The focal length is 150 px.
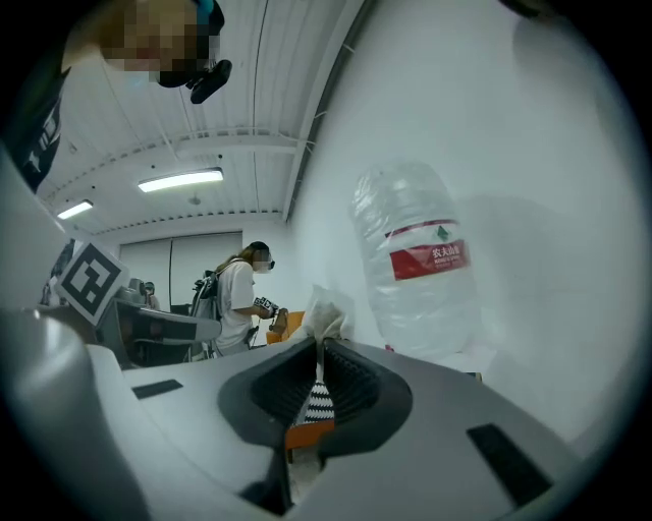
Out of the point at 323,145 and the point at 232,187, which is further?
the point at 232,187

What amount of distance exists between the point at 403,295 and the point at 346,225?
0.86 meters

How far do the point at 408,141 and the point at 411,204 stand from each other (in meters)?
0.47

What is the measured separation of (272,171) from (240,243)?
1.68 m

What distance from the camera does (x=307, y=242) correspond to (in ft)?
6.91

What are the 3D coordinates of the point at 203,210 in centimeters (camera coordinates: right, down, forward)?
(-243.2, -100.4, 248.2)

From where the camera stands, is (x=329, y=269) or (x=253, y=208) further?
(x=253, y=208)

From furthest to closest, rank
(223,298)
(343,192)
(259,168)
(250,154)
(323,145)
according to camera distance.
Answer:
1. (259,168)
2. (250,154)
3. (323,145)
4. (343,192)
5. (223,298)

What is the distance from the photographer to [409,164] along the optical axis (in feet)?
0.96

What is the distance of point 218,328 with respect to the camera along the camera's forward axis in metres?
0.16

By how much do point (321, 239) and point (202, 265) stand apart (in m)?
2.73

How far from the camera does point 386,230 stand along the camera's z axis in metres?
0.30

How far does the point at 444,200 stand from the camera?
268mm

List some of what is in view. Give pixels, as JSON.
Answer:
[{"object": "wad", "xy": [323, 307]}]

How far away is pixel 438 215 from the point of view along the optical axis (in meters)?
0.26

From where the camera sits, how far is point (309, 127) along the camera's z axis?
1294mm

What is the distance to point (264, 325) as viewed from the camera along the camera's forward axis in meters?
2.66

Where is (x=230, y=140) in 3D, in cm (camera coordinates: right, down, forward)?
(-107.0, -134.6, 129.5)
